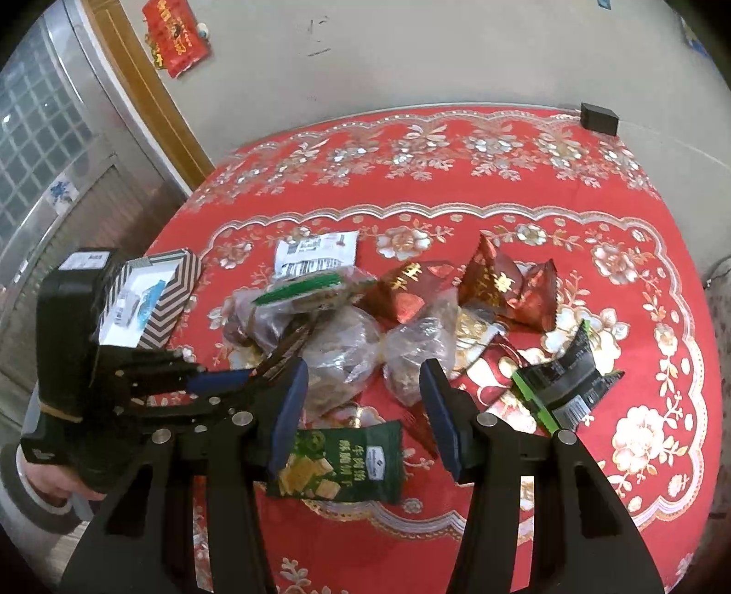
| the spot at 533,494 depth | 115 millimeters |
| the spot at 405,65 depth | 396 millimeters |
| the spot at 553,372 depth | 130 millimeters |
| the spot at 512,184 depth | 259 millimeters |
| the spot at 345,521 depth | 136 millimeters |
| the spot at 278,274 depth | 248 millimeters |
